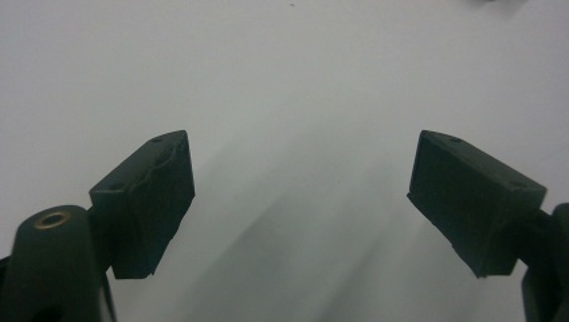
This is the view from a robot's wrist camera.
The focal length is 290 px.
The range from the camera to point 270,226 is 12.0 cm.
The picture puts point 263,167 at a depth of 13.5 cm.
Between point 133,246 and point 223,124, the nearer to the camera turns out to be point 133,246.
